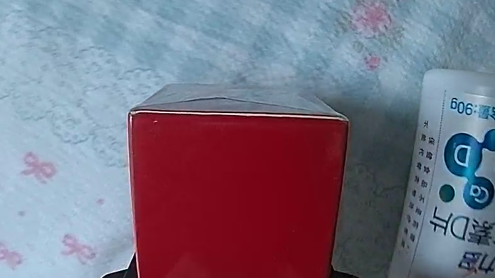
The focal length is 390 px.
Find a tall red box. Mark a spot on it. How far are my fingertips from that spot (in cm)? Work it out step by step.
Where the fingertips would meet: pixel (231, 245), depth ≈ 13.1 cm
Tall red box: pixel (237, 174), depth ≈ 8.0 cm
Ahead = object depth − fingertip depth = 8.0 − 13.1 = -5.1 cm
Right of the fingertips ≈ 0.1 cm
Down from the fingertips ≈ -2.8 cm
Total distance = √(ahead² + right² + down²) = √((-5.1)² + 0.1² + (-2.8)²) = 5.8 cm
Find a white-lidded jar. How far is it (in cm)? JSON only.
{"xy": [486, 131], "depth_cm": 9.0}
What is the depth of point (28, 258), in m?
0.15
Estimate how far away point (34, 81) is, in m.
0.14
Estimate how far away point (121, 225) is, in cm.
14.5
